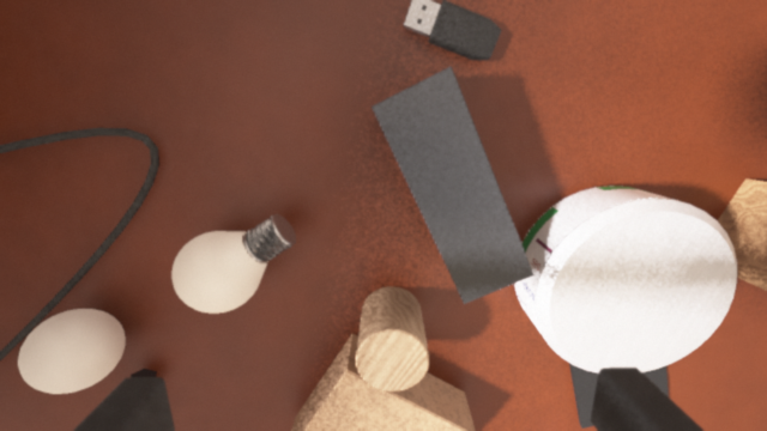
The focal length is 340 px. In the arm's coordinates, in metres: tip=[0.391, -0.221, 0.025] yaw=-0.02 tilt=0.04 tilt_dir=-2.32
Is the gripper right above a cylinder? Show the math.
Cylinder: pixel (392, 340)
Spot straight below the gripper: (385, 240)
Error right in the image ≈ 0.003 m
Error up in the image ≈ -0.031 m
Image right, in the arm's axes = (cos(yaw), sin(yaw)) = (cos(-0.02), sin(-0.02)) = (1.000, -0.020)
Image up, in the arm's axes = (-sin(yaw), cos(yaw)) = (0.020, 1.000)
Move = error right · image right + error up · image up = 0.003 · (1.000, -0.020) + (-0.031) · (0.020, 1.000) = (0.002, -0.031) m
New position = tip + move = (0.391, -0.221) + (0.002, -0.031) = (0.393, -0.252) m
Distance to move = √(0.002² + (-0.031)²) = 0.031 m
Lined up (within 0.02 m)? 0.031 ≥ 0.02, so no
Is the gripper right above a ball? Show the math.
Ball: pixel (71, 351)
Spot straight below the gripper: (385, 240)
Error right in the image ≈ -0.145 m
Error up in the image ≈ -0.041 m
Image right, in the arm's axes = (cos(yaw), sin(yaw)) = (cos(-0.02), sin(-0.02)) = (1.000, -0.020)
Image up, in the arm's axes = (-sin(yaw), cos(yaw)) = (0.020, 1.000)
Move = error right · image right + error up · image up = -0.145 · (1.000, -0.020) + (-0.041) · (0.020, 1.000) = (-0.146, -0.038) m
New position = tip + move = (0.391, -0.221) + (-0.146, -0.038) = (0.245, -0.259) m
Distance to move = √((-0.146)² + (-0.038)²) = 0.151 m
Lined up (within 0.02 m)? 0.151 ≥ 0.02, so no
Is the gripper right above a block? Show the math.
Block: pixel (454, 184)
Spot straight below the gripper: (385, 240)
Error right in the image ≈ 0.026 m
Error up in the image ≈ 0.037 m
Image right, in the arm's axes = (cos(yaw), sin(yaw)) = (cos(-0.02), sin(-0.02)) = (1.000, -0.020)
Image up, in the arm's axes = (-sin(yaw), cos(yaw)) = (0.020, 1.000)
Move = error right · image right + error up · image up = 0.026 · (1.000, -0.020) + 0.037 · (0.020, 1.000) = (0.027, 0.036) m
New position = tip + move = (0.391, -0.221) + (0.027, 0.036) = (0.418, -0.185) m
Distance to move = √(0.027² + 0.036²) = 0.045 m
Lined up (within 0.02 m)? 0.045 ≥ 0.02, so no
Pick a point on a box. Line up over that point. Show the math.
Box: pixel (379, 408)
Spot straight below the gripper: (385, 240)
Error right in the image ≈ -0.003 m
Error up in the image ≈ -0.078 m
Image right, in the arm's axes = (cos(yaw), sin(yaw)) = (cos(-0.02), sin(-0.02)) = (1.000, -0.020)
Image up, in the arm's axes = (-sin(yaw), cos(yaw)) = (0.020, 1.000)
Move = error right · image right + error up · image up = -0.003 · (1.000, -0.020) + (-0.078) · (0.020, 1.000) = (-0.005, -0.078) m
New position = tip + move = (0.391, -0.221) + (-0.005, -0.078) = (0.386, -0.299) m
Distance to move = √((-0.005)² + (-0.078)²) = 0.078 m
Lined up before the move (within 0.02 m)? 0.078 ≥ 0.02, so no
